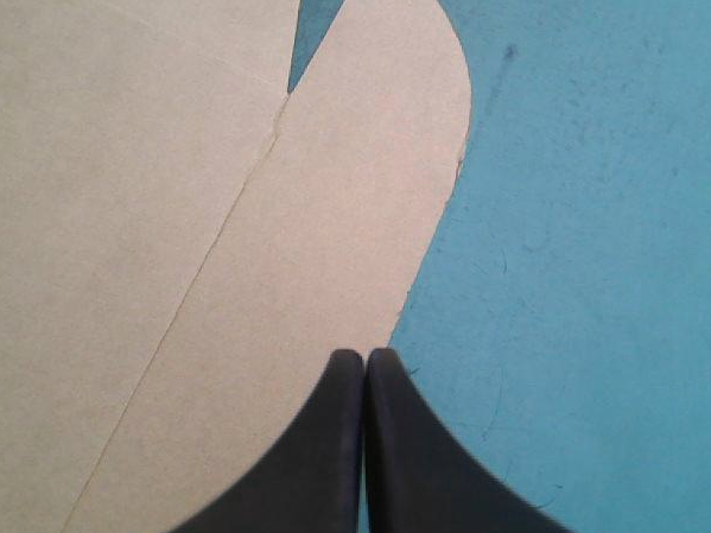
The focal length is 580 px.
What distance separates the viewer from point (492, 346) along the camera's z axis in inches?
11.55

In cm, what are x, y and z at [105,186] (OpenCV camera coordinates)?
(-11.9, -3.8, 27.9)

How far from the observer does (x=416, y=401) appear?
97mm

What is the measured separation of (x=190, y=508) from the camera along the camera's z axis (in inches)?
10.27

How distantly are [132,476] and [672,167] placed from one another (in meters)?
0.312

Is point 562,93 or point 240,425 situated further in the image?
point 562,93

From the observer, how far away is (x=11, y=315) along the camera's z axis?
264 mm

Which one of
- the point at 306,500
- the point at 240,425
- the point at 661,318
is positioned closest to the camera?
the point at 306,500

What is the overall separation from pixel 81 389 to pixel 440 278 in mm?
174

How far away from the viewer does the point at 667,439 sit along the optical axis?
0.974ft

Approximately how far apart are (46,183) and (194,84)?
0.084 meters

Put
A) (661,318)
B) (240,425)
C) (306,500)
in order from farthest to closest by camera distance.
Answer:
(661,318) > (240,425) > (306,500)

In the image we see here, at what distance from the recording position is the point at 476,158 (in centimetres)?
30.9

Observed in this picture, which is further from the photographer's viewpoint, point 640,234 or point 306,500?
point 640,234

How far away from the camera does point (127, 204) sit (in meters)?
0.279

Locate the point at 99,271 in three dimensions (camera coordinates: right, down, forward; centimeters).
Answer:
(-11.8, 0.2, 27.2)

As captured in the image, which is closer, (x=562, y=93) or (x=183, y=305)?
(x=183, y=305)

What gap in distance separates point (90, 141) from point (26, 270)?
2.61 inches

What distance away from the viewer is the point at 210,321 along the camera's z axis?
10.84 inches

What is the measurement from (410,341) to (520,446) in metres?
0.072

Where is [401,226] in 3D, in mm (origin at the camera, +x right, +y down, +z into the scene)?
(24, -21, 297)

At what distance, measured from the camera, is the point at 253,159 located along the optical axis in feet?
0.954

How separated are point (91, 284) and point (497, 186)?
0.205 meters
